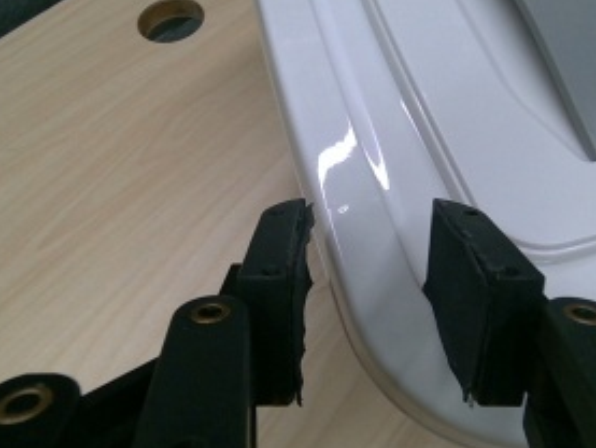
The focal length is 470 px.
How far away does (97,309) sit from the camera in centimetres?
25.2

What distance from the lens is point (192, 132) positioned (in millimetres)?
302

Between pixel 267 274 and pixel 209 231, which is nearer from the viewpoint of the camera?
pixel 267 274

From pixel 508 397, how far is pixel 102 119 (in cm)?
30.3

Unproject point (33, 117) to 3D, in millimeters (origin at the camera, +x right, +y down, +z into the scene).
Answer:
(-174, -70, 318)

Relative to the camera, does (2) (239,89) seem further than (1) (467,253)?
Yes

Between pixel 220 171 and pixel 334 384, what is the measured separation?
0.141 meters

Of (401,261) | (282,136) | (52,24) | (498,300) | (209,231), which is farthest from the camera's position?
(52,24)

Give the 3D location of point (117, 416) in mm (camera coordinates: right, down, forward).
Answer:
(-24, 26, 66)

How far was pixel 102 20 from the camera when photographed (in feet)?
1.174

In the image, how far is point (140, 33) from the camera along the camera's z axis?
1.160 ft

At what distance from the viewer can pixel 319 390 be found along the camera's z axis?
0.733 feet

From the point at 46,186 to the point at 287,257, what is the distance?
0.260 meters

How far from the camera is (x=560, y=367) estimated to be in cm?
6.2

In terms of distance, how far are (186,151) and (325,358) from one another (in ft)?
0.503

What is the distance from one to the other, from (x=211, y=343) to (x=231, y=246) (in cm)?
20.0

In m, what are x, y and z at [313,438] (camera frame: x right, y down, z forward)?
(0.007, 0.098, 0.214)

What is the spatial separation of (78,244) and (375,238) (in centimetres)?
20.7

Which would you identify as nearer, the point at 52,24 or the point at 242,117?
the point at 242,117

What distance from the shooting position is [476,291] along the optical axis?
76 millimetres

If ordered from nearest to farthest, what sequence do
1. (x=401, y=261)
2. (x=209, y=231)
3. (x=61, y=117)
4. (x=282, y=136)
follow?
(x=401, y=261), (x=209, y=231), (x=282, y=136), (x=61, y=117)

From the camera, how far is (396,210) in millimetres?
130

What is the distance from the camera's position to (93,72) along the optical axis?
0.333m
